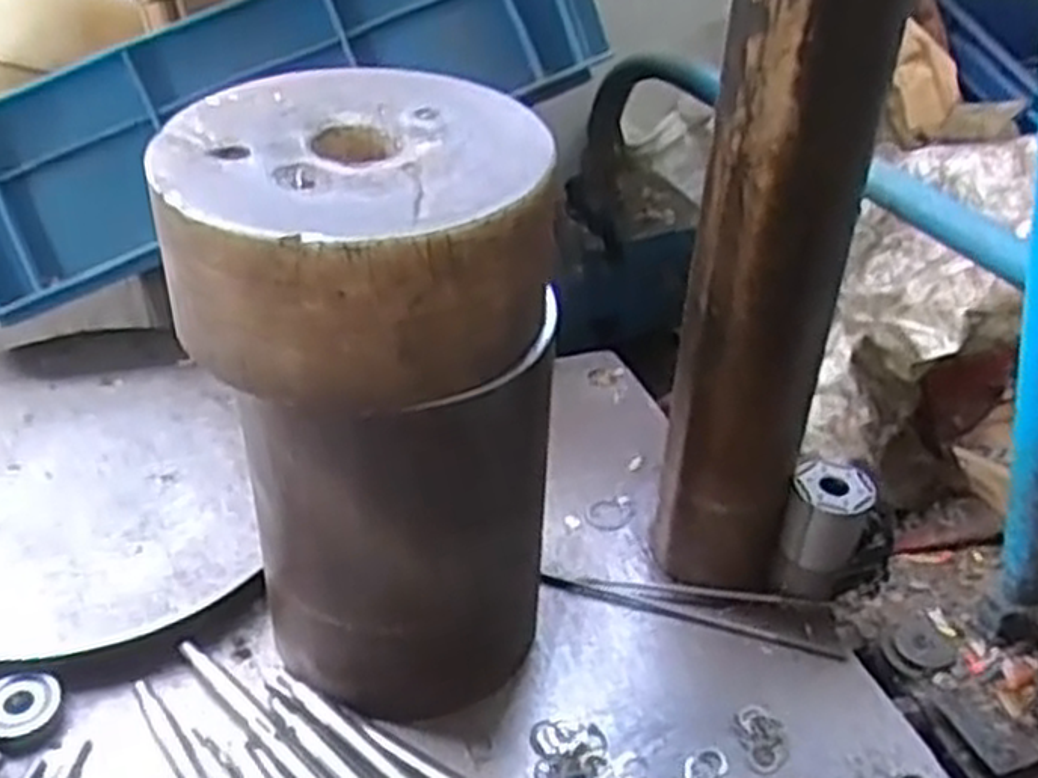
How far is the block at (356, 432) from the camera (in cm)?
48.2
